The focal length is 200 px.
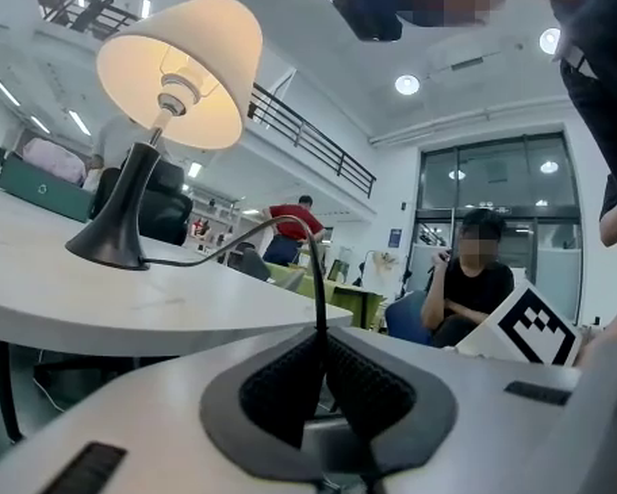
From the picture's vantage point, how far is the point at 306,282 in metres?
1.393

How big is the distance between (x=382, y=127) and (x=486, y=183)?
2.996 m

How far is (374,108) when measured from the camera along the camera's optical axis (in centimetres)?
423.2

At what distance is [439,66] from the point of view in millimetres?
2677

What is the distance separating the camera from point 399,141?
4.460 meters

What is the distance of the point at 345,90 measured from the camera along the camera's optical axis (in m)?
3.898

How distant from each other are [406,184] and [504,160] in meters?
2.261

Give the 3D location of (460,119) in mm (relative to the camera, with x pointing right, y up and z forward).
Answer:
(3249, 2688, 3250)

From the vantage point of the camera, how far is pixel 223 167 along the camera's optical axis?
3.850 metres

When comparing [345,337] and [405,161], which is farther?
[405,161]

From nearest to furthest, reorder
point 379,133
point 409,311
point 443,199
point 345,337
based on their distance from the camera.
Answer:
point 345,337, point 409,311, point 443,199, point 379,133

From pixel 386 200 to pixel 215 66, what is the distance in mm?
5045

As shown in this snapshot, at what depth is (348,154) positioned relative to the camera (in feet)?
14.566

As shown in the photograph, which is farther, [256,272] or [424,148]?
[424,148]

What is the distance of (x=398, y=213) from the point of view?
14.489 ft

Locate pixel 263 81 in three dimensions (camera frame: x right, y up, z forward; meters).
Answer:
(-1.046, 3.600, 3.665)

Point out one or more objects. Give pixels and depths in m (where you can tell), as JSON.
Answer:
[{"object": "lamp", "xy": [177, 65], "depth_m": 0.171}, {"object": "white table", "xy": [8, 284]}]

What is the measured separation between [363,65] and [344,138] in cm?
169.4
